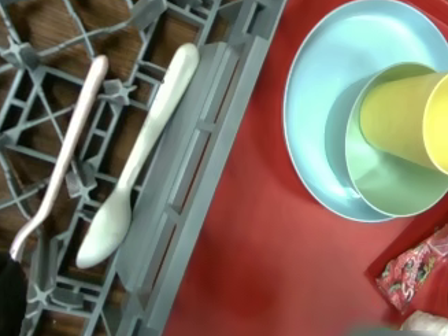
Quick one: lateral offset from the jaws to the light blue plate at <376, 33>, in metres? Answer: To line the gripper up with the light blue plate at <376, 33>, it needs to move 0.117 m to the right.
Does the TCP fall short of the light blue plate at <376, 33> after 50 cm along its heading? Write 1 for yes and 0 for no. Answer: 0
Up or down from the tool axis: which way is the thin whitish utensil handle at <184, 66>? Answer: To aim directly at the thin whitish utensil handle at <184, 66>, the end effector must shift, in its own frame, down.
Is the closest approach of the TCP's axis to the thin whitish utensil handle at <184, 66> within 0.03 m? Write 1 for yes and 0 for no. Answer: 0
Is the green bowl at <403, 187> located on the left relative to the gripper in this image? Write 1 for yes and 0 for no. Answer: 0
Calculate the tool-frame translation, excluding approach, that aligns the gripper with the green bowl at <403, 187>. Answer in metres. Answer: The alignment correction needed for the green bowl at <403, 187> in gripper coordinates is 0.138 m to the right and 0.143 m down.
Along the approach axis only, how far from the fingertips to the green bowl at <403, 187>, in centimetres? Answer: The green bowl at <403, 187> lies ahead of the gripper tips, along the gripper axis, by 23.7 cm.
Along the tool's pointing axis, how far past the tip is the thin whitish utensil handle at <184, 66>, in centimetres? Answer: For the fingertips to be even with the thin whitish utensil handle at <184, 66>, the arm must advance 19.7 cm.
